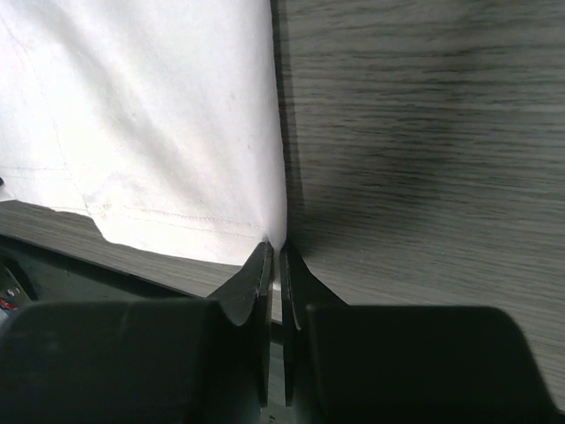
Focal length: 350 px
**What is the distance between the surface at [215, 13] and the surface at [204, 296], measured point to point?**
5.9 inches.

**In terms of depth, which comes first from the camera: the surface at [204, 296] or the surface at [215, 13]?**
The surface at [215, 13].

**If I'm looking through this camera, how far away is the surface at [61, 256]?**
10.9 inches.

